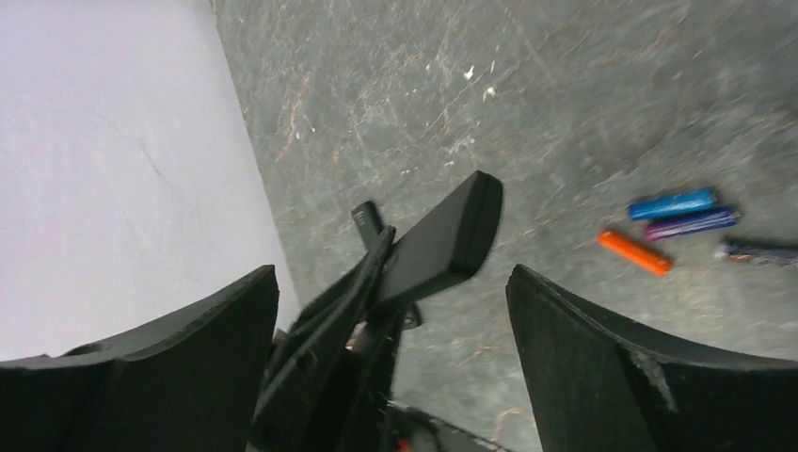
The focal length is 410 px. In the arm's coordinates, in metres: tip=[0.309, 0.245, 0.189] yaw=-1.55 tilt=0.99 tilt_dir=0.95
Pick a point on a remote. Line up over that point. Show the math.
Remote: at (442, 241)
Where the gripper would land: (414, 265)
Error right in the picture: about 0.018 m
Error up in the picture: about 0.017 m
Picture right, in the arm's axes = (cos(yaw), sin(yaw)) = (cos(-1.55), sin(-1.55)) = (0.021, -1.000)
Picture up, in the arm's axes = (-sin(yaw), cos(yaw)) = (1.000, 0.021)
Move = error right * picture right + error up * picture up = 0.018 * (0.021, -1.000) + 0.017 * (1.000, 0.021) = (0.017, -0.018) m
Goal = tip + move = (0.309, 0.245) + (0.017, -0.018) = (0.326, 0.227) m
Length of the move = sqrt(0.017^2 + (-0.018)^2) = 0.025 m
Lined up already (within 0.02 m)? 0.025 >= 0.02, so no
